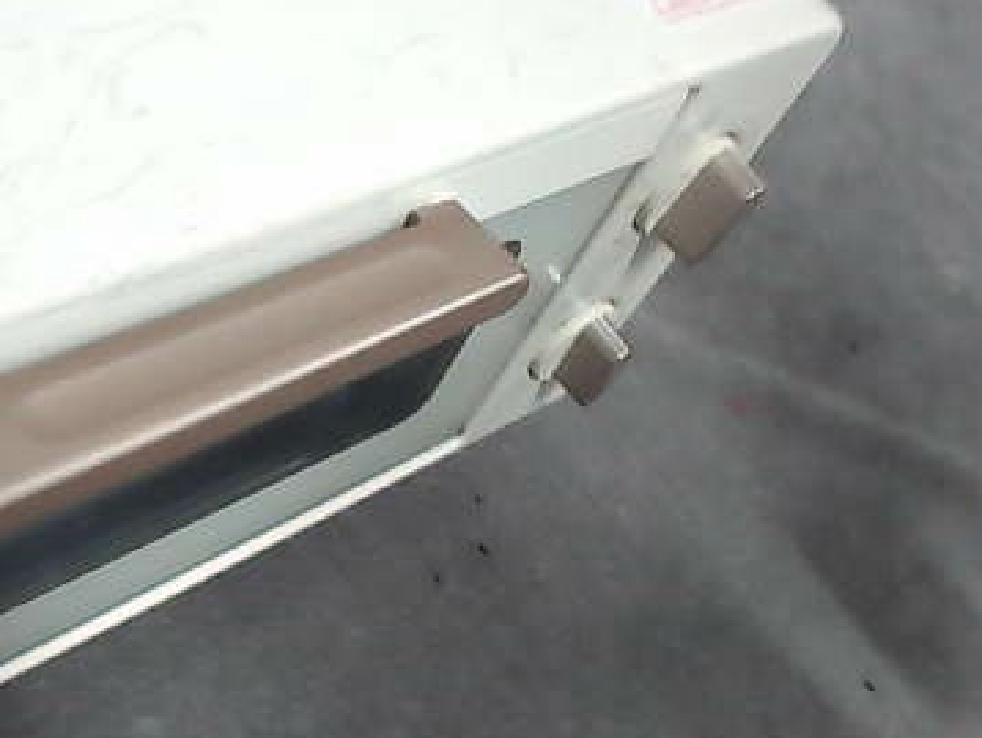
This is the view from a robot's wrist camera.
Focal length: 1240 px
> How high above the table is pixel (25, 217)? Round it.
21 cm.
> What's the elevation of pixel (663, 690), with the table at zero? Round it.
0 cm.
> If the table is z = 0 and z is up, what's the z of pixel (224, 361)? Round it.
19 cm.
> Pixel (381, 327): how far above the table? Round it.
19 cm.
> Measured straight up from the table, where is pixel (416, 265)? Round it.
19 cm.
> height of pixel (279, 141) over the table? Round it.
21 cm.
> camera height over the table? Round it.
37 cm.
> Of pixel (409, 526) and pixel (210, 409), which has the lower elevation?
Pixel (409, 526).
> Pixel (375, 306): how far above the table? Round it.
19 cm.
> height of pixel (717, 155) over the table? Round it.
17 cm.
